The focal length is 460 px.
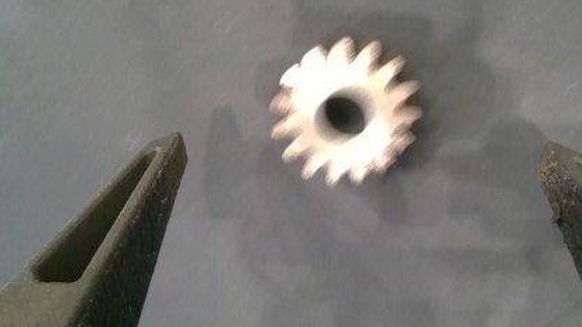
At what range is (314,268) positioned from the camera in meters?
0.184

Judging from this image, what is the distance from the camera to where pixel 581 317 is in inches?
6.96

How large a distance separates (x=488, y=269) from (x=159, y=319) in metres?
0.140

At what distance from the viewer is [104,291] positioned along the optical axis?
3.17 inches

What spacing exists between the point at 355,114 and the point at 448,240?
0.221 ft

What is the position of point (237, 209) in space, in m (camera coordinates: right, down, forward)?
(-0.020, 0.018, 0.178)

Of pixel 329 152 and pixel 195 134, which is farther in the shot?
pixel 195 134

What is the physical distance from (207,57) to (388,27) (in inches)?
2.41

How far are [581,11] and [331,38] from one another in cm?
7.9

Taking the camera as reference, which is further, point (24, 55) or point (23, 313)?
point (24, 55)

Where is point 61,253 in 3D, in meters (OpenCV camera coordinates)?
(-0.042, 0.016, 0.086)

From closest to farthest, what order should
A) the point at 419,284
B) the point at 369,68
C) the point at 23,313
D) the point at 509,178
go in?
the point at 23,313 → the point at 369,68 → the point at 509,178 → the point at 419,284

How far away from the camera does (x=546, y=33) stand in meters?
0.141

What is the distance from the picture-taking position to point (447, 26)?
0.472ft

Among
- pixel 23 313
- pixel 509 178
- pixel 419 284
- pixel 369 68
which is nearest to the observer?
pixel 23 313

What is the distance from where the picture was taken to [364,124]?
5.56 inches

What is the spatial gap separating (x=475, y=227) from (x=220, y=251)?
0.100 metres

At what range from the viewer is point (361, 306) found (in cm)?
18.8

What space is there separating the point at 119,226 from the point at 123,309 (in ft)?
0.052

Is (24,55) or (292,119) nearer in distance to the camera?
(292,119)

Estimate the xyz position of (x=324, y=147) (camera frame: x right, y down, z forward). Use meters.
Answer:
(0.011, -0.005, 0.140)

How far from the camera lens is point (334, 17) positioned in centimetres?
14.8

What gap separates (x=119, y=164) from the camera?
0.581 ft
